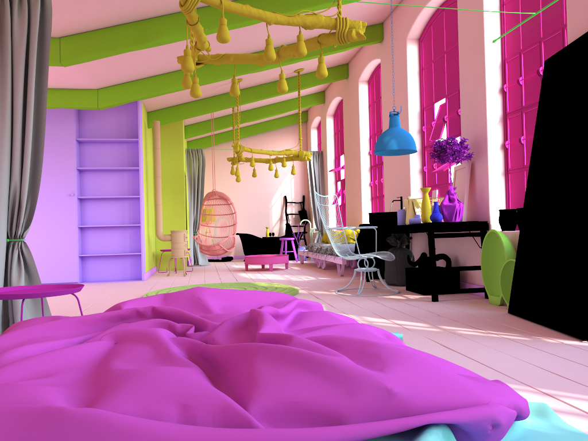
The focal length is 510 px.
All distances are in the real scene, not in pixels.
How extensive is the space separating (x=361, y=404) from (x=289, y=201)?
42.8ft

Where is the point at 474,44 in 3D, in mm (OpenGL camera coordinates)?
(1984, 1998, -5593)

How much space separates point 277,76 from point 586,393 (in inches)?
333

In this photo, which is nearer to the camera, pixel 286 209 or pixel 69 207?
pixel 69 207

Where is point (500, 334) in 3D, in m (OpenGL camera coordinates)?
(1.45, -0.76, -3.59)

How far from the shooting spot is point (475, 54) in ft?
18.3

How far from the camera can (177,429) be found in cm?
111

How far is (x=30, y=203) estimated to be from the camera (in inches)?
154

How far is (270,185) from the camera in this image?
1427 centimetres

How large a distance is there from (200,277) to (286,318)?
6814mm

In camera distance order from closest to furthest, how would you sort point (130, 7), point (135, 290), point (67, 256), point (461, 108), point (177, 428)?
point (177, 428) < point (130, 7) < point (461, 108) < point (135, 290) < point (67, 256)

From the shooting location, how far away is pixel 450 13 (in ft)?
21.5

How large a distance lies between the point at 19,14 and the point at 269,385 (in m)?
3.87

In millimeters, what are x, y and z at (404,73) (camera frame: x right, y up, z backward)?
(1631, 2261, -7516)

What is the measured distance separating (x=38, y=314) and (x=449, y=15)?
231 inches

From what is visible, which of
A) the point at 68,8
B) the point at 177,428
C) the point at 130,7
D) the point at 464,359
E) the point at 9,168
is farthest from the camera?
the point at 130,7

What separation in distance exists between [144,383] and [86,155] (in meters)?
8.01

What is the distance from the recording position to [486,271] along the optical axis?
5123 mm

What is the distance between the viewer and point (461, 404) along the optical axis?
4.63 ft

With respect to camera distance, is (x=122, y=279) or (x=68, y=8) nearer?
(x=68, y=8)

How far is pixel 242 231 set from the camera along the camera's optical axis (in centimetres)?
1411

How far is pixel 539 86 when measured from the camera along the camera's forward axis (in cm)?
488

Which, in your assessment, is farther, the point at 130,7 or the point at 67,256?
the point at 67,256
